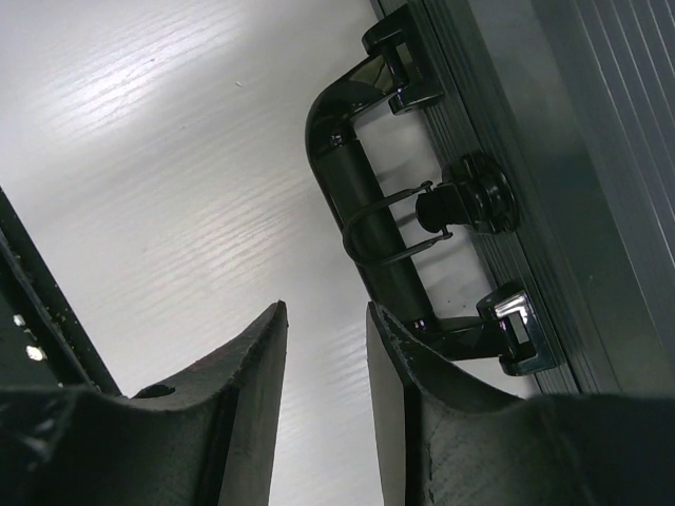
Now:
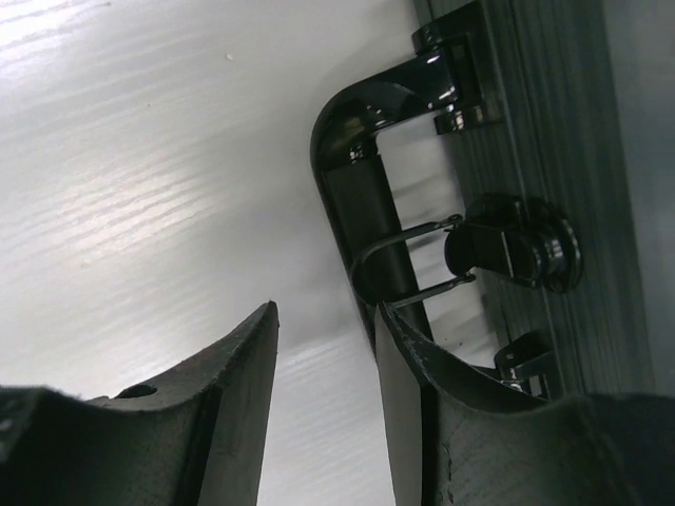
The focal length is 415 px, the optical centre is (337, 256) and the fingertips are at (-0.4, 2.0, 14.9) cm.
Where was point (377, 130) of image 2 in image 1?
[349, 119]
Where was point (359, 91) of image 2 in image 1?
[331, 91]
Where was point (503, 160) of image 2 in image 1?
[452, 126]
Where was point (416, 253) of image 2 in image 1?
[409, 224]
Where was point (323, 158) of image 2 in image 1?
[314, 149]
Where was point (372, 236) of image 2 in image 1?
[357, 207]
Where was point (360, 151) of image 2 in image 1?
[340, 138]
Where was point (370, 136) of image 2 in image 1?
[346, 125]
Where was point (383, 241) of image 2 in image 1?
[364, 209]
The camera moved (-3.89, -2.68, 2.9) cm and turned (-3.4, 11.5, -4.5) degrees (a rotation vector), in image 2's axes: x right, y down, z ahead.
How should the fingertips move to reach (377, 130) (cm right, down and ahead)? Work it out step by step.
Same point in image 1: (349, 119)
Lens distortion: small
Without the rotation = (349, 119) rotated by (3.4, -11.5, 4.5) degrees = (277, 87)
Disparity in x = 277 - 377 = -100 px
Pixels from centre = 277 - 337 = -60 px
Depth = (focal length × move right - pixels from centre × move ahead) / disparity = (415 × (-3.89) - (-60) × 2.9) / (-100) = (-1614.35 - (-174)) / (-100) = -1440.35 / (-100) = 14.4 cm
Right of the camera = (x - centre x) × depth / focal length = (377 - 337) × 14.4 / 415 = 1.4 cm
Down from the camera = (y - centre y) × depth / focal length = (130 - 256) × 14.4 / 415 = -4.4 cm
Offset = (right, down, depth) - fingertips = (1.4, -4.4, 14.4) - (-0.4, 2.0, 14.9) = (1.8, -6.4, -0.5) cm
Between the fingers? no
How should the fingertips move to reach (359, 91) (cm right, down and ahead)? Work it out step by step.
Same point in image 1: (331, 91)
Lens distortion: small
Without the rotation = (331, 91) rotated by (3.4, -11.5, 4.5) degrees = (260, 55)
Disparity in x = 260 - 359 = -99 px
Pixels from centre = 260 - 337 = -77 px
Depth = (focal length × move right - pixels from centre × move ahead) / disparity = (415 × (-3.89) - (-77) × 2.9) / (-99) = (-1614.35 - (-223.3)) / (-99) = -1391.05 / (-99) = 14.1 cm
Right of the camera = (x - centre x) × depth / focal length = (359 - 337) × 14.1 / 415 = 0.7 cm
Down from the camera = (y - centre y) × depth / focal length = (91 - 256) × 14.1 / 415 = -5.6 cm
Offset = (right, down, depth) - fingertips = (0.7, -5.6, 14.1) - (-0.4, 2.0, 14.9) = (1.1, -7.6, -0.8) cm
Between the fingers? no
